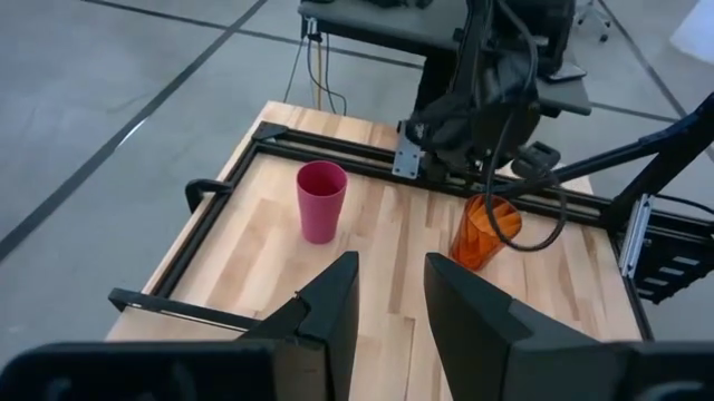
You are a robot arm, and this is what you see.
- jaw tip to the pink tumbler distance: 0.42 metres
